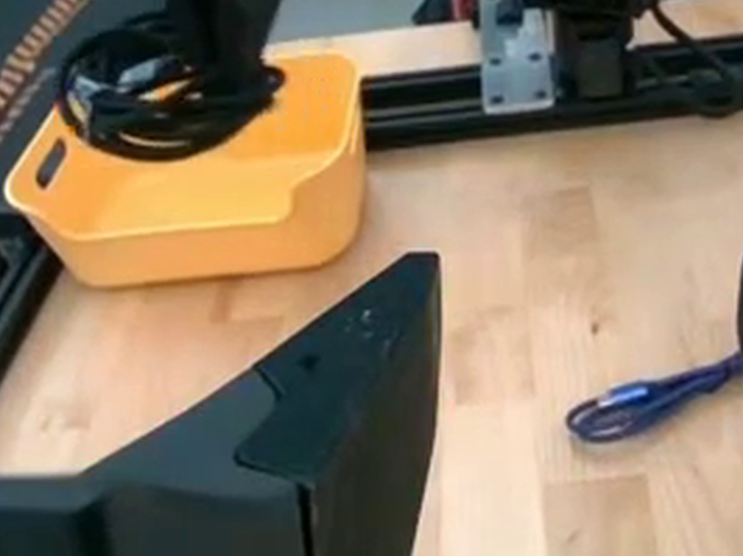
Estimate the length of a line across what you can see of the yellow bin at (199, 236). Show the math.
True size ≈ 20.7 cm
Edge pixels: (10, 203), (364, 152)
Apparent size = √((364 - 10)² + (203 - 152)²) = 358 px
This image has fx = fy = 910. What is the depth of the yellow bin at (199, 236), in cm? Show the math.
Distance from the camera = focal length · true size / apparent size = 910 · 20.7 / 358 = 52.6 cm
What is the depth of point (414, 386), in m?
0.087
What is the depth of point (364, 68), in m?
0.740
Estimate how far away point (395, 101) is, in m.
0.672
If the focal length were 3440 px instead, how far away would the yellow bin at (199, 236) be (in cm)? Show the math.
Distance from the camera = focal length · true size / apparent size = 3440 · 20.7 / 358 = 198.9 cm
